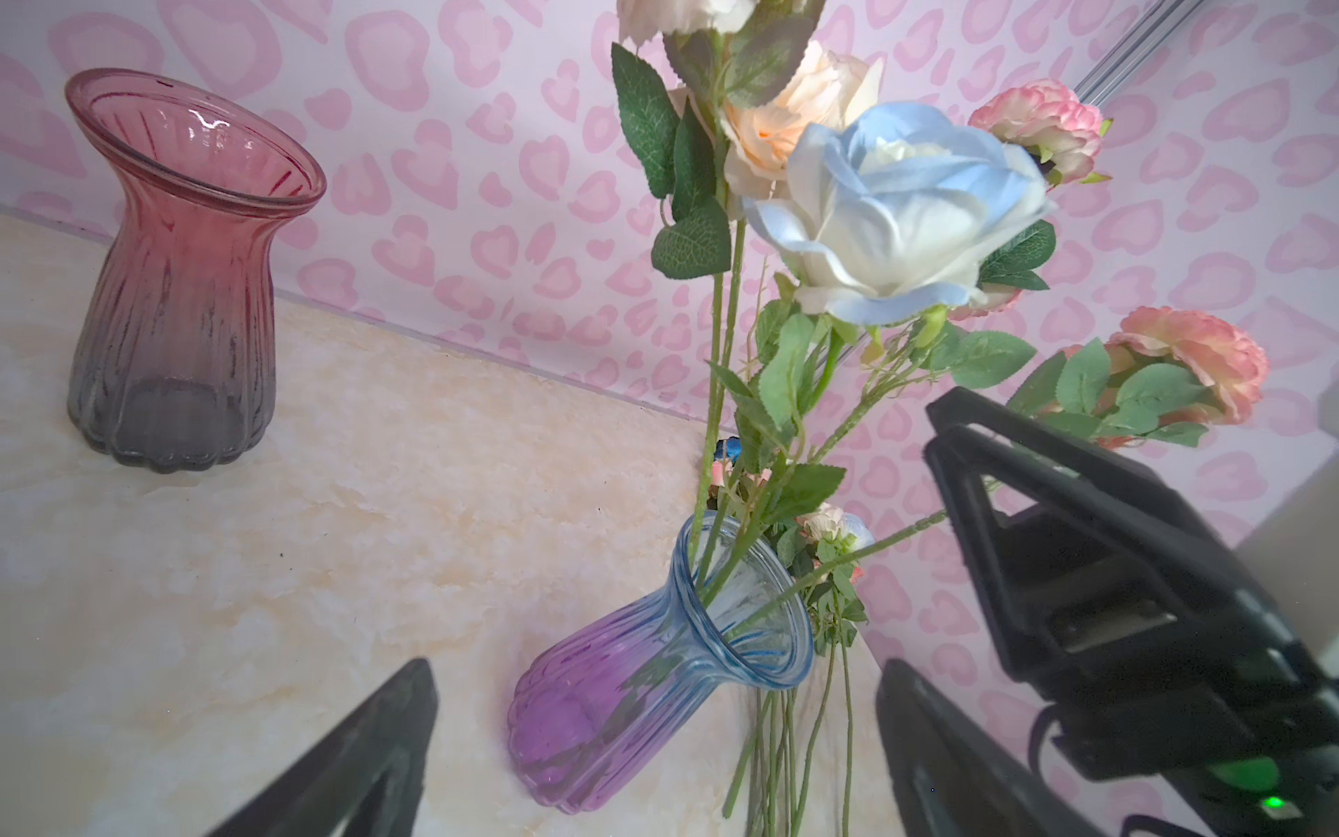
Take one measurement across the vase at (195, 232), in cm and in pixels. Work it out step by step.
Actual span ~ 22.7 cm
Endpoints: (195, 88), (197, 470)
Span in pixels = sqrt((197 - 195)**2 + (470 - 88)**2) = 382 px
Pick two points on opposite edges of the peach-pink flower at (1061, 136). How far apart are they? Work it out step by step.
Actual span ~ 6.8 cm
Endpoints: (1001, 93), (1094, 160)
Span in pixels = sqrt((1094 - 1001)**2 + (160 - 93)**2) = 115 px
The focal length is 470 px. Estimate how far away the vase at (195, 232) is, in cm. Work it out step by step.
Depth = focal length * actual span / span in pixels = 470 * 22.7 / 382 = 27.9 cm
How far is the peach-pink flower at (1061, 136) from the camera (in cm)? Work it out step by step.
Depth = focal length * actual span / span in pixels = 470 * 6.8 / 115 = 27.8 cm
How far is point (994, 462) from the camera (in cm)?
15.5
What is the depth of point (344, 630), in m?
0.331
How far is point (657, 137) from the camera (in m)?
0.170
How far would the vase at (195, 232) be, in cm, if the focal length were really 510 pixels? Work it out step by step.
Depth = focal length * actual span / span in pixels = 510 * 22.7 / 382 = 30.3 cm
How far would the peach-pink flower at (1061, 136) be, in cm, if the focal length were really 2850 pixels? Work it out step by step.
Depth = focal length * actual span / span in pixels = 2850 * 6.8 / 115 = 168.5 cm
